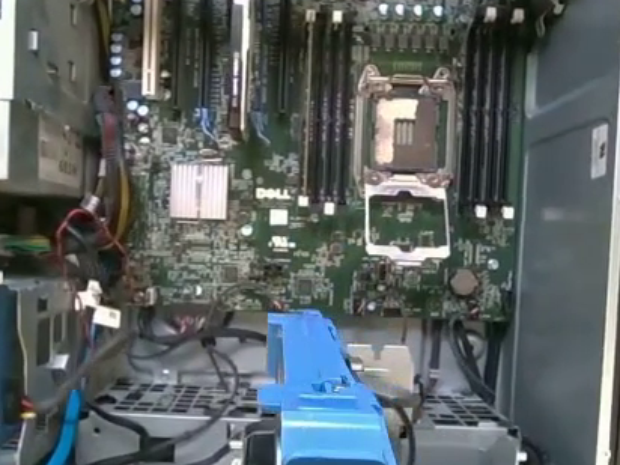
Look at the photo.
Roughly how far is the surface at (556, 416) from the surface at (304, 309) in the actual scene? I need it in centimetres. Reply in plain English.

In the real scene, the surface at (556, 416) and the surface at (304, 309) are separated by 19.4 cm, point to point.

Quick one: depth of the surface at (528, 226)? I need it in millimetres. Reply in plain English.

The surface at (528, 226) lies at roughly 469 mm from the camera.

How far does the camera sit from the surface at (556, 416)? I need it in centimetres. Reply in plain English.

The range from the camera to the surface at (556, 416) is 39.0 cm.

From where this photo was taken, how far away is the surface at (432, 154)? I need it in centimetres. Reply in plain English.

The surface at (432, 154) lies at roughly 48.0 cm from the camera.

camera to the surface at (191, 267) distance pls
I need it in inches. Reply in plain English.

The camera is separated from the surface at (191, 267) by 18.6 in.

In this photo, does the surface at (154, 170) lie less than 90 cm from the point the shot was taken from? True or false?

True.

